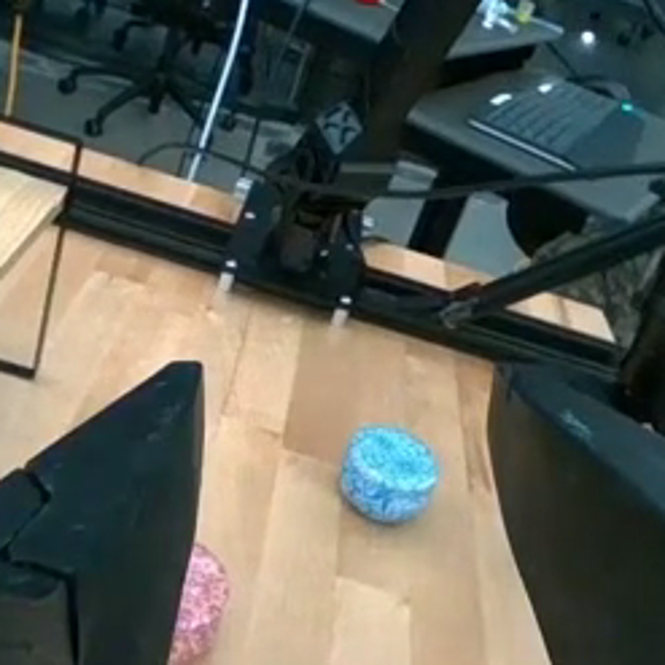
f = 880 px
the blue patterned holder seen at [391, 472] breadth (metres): 0.060
